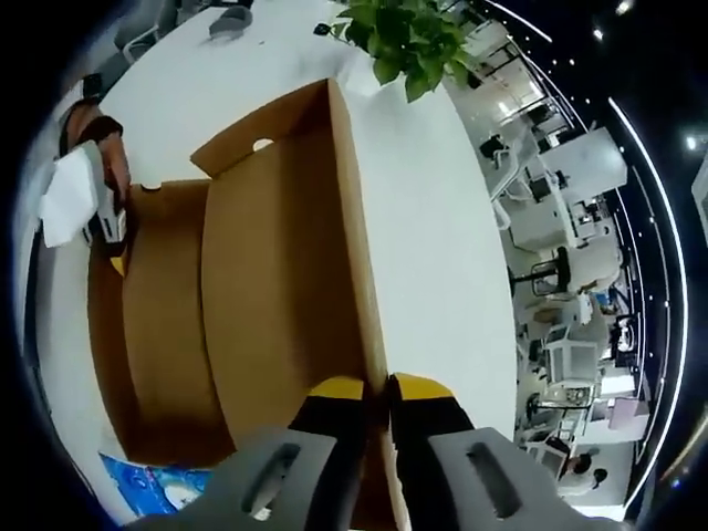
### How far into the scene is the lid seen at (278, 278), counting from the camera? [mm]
about 150 millimetres

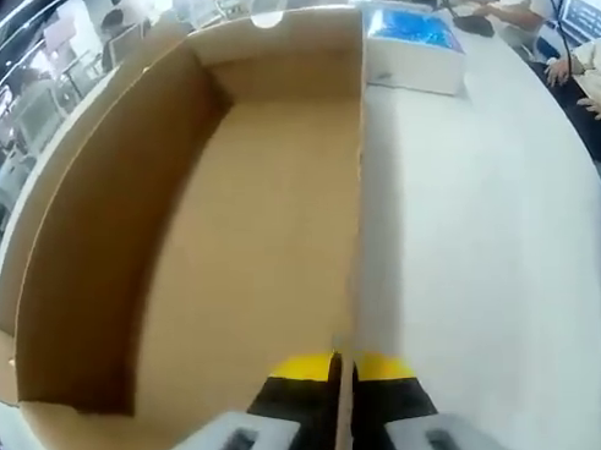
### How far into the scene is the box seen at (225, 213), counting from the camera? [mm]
about 177 millimetres

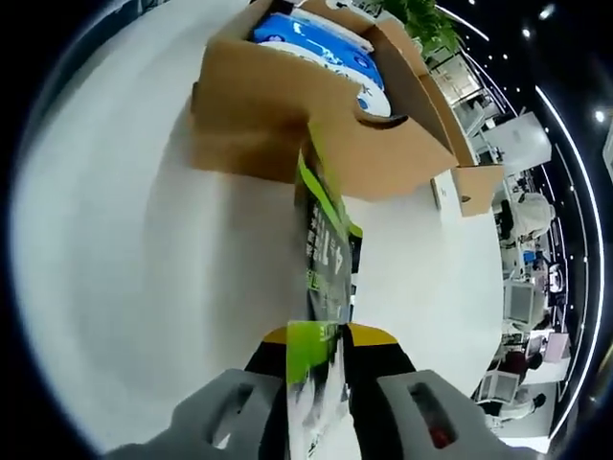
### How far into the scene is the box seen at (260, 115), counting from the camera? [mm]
about 77 millimetres

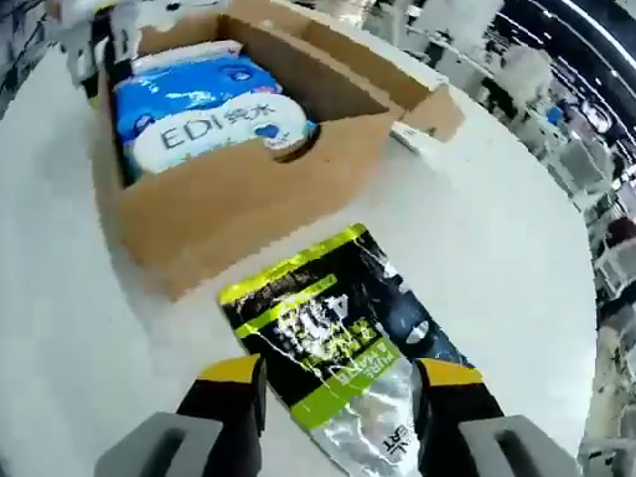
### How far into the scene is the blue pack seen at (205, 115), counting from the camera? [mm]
about 150 millimetres

